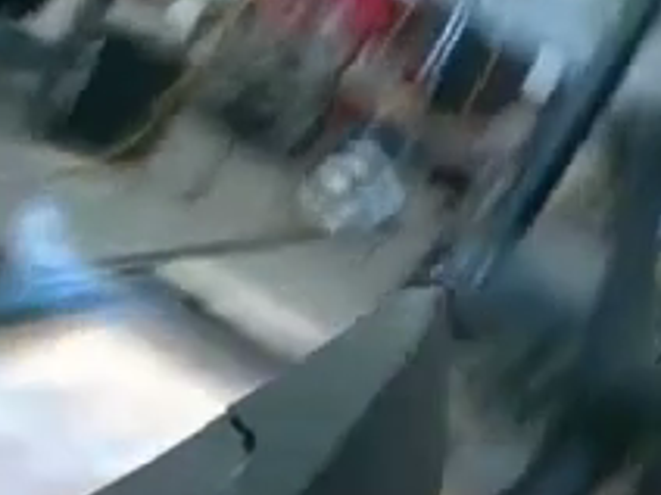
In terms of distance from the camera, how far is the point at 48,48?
3.784 metres

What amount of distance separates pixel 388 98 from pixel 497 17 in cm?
48.9

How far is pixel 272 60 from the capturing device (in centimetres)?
375.1

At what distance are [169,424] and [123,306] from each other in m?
0.111

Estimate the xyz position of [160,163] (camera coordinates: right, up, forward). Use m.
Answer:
(-0.531, 0.282, 3.528)

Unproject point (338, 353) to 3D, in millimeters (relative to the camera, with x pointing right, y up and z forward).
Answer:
(1, -9, 92)

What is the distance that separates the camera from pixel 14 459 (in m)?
0.454

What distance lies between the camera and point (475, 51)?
11.567ft

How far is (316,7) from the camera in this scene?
12.103ft

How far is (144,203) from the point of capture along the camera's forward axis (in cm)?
316.3

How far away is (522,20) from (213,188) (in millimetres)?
1184

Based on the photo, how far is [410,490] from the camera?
91mm

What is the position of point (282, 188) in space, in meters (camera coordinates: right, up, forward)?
(-0.157, 0.217, 3.799)

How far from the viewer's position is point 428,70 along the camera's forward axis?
3.592 m

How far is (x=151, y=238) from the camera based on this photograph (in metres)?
2.922

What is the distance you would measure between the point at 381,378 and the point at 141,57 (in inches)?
149.47
